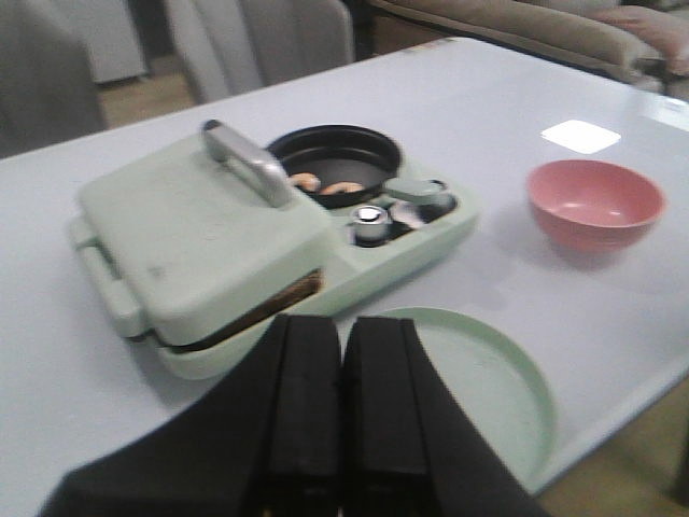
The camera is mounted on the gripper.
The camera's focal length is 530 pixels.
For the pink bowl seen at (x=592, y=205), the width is 12.9cm.
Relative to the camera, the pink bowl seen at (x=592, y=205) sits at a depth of 60.5cm.
